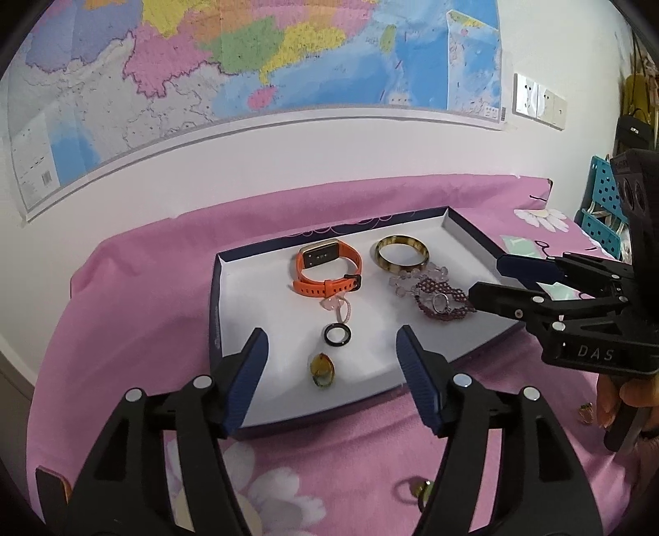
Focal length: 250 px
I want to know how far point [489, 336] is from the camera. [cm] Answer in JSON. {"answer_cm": 19.2}
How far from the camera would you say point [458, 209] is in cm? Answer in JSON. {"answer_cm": 34.4}
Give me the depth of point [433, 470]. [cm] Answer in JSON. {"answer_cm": 11.5}
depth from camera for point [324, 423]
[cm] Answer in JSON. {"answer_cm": 15.0}
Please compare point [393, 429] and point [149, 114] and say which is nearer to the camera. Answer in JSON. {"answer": "point [393, 429]"}
